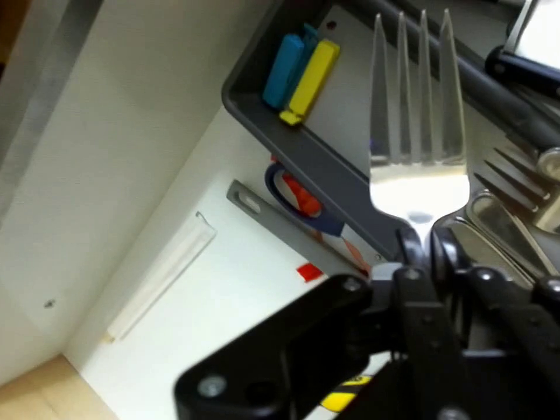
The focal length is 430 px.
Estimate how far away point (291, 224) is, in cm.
34.3
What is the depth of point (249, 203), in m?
0.35
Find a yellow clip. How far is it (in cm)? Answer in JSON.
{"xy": [326, 50], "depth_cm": 29.4}
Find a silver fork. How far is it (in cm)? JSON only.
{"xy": [420, 185], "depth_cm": 16.7}
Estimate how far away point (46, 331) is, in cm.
43.1
